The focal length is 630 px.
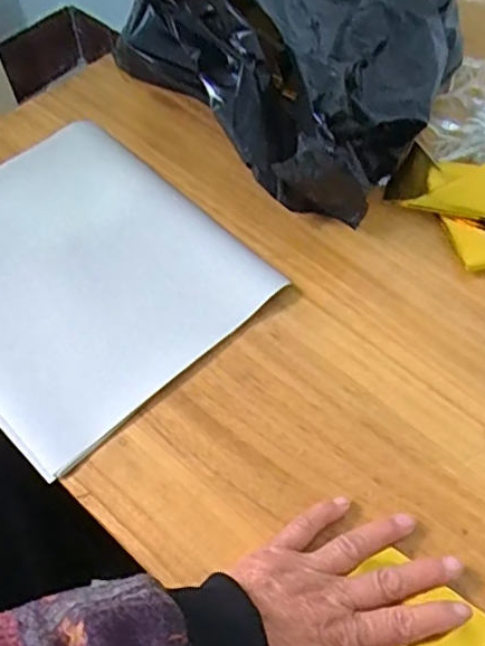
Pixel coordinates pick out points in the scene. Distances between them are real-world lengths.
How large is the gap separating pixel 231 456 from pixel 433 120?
14.09 inches

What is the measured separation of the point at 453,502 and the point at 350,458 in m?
0.070

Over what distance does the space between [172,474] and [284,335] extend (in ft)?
0.419

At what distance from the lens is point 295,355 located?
0.454m

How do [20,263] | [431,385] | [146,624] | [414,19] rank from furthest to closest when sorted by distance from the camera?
1. [414,19]
2. [20,263]
3. [431,385]
4. [146,624]

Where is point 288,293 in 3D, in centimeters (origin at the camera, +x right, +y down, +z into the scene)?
(3.6, -2.2, 48.1)

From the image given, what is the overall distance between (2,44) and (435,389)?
1029mm

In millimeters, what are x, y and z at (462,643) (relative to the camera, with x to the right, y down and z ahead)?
(126, 184, 354)

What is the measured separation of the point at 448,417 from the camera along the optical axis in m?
0.428

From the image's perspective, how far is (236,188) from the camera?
1.810ft

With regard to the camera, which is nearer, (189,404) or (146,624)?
(146,624)

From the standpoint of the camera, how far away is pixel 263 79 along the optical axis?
1.625ft

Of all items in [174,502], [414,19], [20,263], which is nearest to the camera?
[174,502]

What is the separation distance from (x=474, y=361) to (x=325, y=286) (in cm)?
12.3

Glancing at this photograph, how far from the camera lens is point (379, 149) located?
0.519 meters

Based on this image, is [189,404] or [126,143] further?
[126,143]

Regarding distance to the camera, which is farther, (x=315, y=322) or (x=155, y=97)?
(x=155, y=97)

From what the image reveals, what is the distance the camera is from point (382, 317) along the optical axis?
1.555 feet

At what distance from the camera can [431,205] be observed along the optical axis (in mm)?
523

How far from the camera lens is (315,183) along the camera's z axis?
0.458 m

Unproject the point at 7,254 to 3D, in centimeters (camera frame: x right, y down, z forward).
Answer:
(-17.9, -5.2, 49.3)

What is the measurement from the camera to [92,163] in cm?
54.2

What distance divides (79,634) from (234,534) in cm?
13.1
